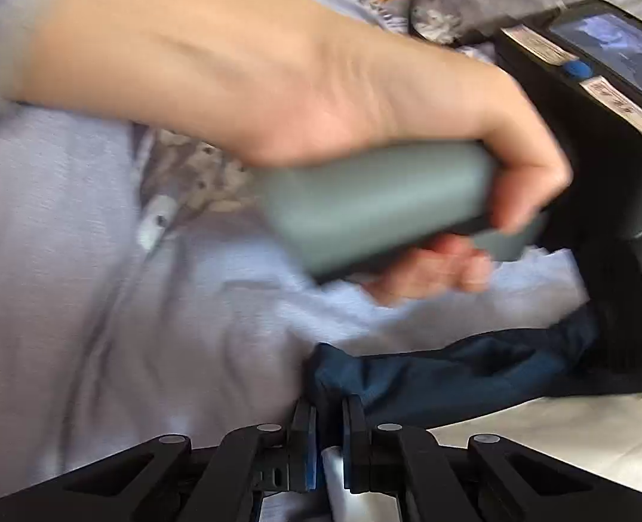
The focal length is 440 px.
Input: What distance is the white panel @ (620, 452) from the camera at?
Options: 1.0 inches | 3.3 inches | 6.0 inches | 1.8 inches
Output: 6.0 inches
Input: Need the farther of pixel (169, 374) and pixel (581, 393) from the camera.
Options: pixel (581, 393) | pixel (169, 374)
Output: pixel (581, 393)
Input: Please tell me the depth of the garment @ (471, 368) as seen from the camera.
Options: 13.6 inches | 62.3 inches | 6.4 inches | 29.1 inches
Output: 6.4 inches
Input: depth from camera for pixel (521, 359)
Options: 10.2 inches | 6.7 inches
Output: 6.7 inches
